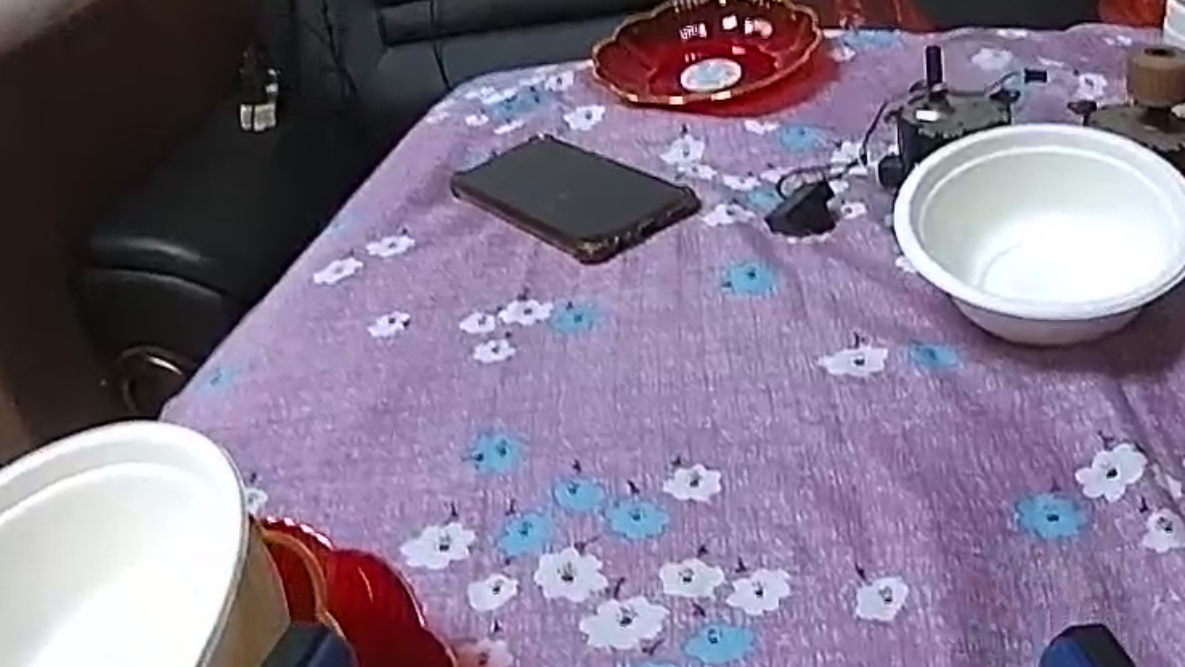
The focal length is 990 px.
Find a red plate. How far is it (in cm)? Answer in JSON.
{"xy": [732, 45], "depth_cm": 71.0}
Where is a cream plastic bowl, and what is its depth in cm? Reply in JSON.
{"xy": [81, 617], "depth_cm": 24.8}
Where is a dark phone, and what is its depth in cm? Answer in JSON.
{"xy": [590, 204], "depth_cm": 54.4}
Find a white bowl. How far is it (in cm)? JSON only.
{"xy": [1054, 233], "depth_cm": 43.8}
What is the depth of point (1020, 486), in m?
0.34
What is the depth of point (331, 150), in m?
1.51
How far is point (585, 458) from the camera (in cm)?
38.3
